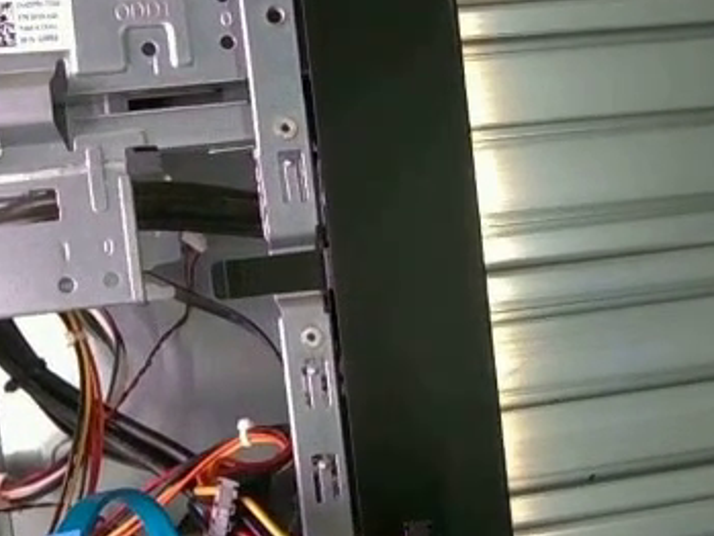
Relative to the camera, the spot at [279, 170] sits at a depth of 19 cm.
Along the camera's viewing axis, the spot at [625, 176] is 37 cm out.
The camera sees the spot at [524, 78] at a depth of 37 cm.
